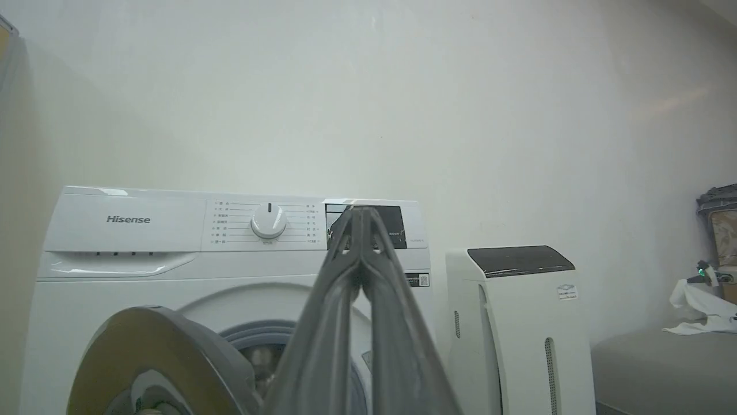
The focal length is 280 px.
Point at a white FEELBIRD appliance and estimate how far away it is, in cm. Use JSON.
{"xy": [520, 349], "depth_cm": 74.4}
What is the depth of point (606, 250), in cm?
119.4
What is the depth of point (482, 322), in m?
0.777
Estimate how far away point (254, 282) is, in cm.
43.8
